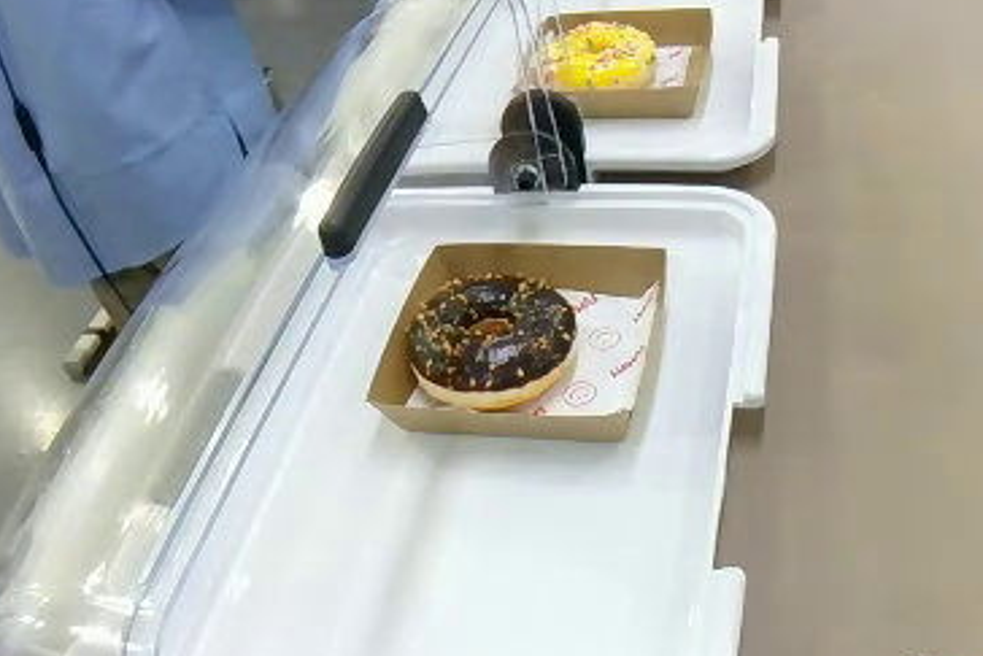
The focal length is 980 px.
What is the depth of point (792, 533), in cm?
45.1
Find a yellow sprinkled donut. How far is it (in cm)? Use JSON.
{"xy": [598, 52], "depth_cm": 72.8}
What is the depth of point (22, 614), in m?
0.273
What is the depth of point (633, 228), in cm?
59.5
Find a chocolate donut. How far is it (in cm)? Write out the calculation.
Location: (492, 333)
Edges: (406, 333), (573, 333)
Size in pixels = 573 − 406 = 167 px
Actual size ≈ 9.2 cm
Distance from the camera = focal length × actual size / size in pixels = 980 × 9.2 / 167 = 54.0 cm
